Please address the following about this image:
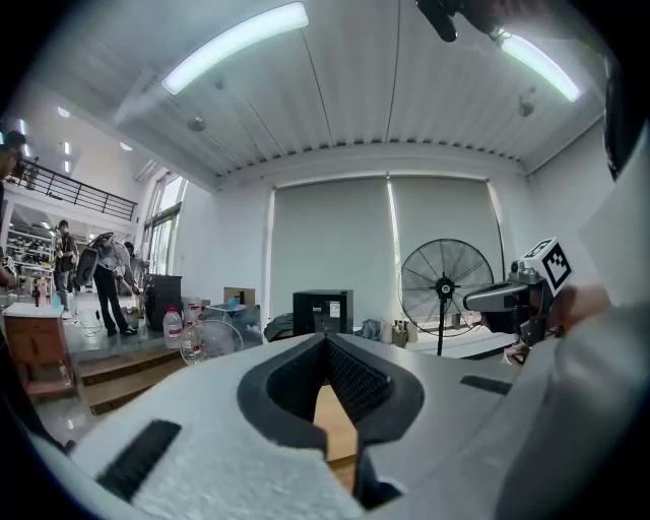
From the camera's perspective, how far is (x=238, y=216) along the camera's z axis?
2.211 meters

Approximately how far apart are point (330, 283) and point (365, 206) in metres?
1.179

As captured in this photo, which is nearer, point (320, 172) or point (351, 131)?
point (351, 131)

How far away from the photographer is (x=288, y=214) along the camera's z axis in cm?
226.4

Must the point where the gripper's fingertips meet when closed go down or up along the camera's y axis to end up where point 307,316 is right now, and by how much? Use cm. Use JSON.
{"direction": "down", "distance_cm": 35.4}

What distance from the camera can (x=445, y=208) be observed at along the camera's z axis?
71.68 inches

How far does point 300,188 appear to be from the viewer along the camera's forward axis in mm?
2297

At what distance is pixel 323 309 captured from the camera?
1.002 metres

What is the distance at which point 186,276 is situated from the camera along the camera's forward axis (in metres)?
2.328

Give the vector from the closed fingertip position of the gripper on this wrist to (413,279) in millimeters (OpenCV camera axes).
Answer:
(742, 129, 1069)

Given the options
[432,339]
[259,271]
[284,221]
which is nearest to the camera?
[432,339]

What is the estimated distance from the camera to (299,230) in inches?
86.45

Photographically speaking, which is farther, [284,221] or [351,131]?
[284,221]

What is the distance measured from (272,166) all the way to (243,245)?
1.302 m

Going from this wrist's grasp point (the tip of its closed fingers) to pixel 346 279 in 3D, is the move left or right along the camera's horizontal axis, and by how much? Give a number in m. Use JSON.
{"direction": "right", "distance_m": 0.281}

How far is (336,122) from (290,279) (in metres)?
2.140

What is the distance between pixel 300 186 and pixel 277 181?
36.4cm

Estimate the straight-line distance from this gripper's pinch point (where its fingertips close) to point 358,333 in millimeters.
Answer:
1836

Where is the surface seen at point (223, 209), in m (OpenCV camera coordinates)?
(-1.743, -0.841, 2.301)

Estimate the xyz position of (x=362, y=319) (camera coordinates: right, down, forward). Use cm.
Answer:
(48.6, 80.3, 189.5)

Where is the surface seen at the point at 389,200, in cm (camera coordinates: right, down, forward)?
(91.5, -82.0, 200.1)

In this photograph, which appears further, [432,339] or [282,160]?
[282,160]

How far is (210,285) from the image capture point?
7.064ft

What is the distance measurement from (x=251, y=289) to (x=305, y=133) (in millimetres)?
2208

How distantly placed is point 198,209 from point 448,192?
4.428m

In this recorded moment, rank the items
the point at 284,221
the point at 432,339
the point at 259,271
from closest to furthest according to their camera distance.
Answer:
the point at 432,339 < the point at 259,271 < the point at 284,221

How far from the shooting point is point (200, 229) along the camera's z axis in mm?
2385
